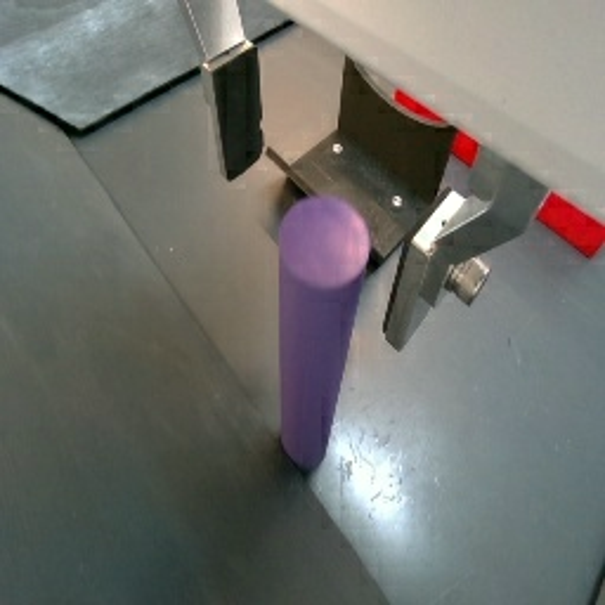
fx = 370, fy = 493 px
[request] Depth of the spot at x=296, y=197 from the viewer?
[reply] 35.5 centimetres
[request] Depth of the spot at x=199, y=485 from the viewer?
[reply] 18.0 centimetres
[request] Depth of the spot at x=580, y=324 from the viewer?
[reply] 29.9 centimetres
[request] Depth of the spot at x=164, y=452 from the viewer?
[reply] 18.0 centimetres
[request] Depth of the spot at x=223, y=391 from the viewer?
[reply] 24.1 centimetres
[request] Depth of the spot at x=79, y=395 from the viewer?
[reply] 17.4 centimetres
